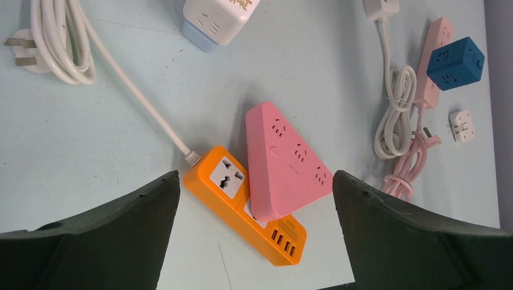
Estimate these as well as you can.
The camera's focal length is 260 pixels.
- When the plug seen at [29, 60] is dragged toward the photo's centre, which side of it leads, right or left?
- right
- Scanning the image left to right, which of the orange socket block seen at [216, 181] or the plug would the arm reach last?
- the orange socket block
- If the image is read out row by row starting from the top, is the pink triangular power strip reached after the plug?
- yes
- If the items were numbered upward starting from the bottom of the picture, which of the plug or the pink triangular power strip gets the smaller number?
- the pink triangular power strip
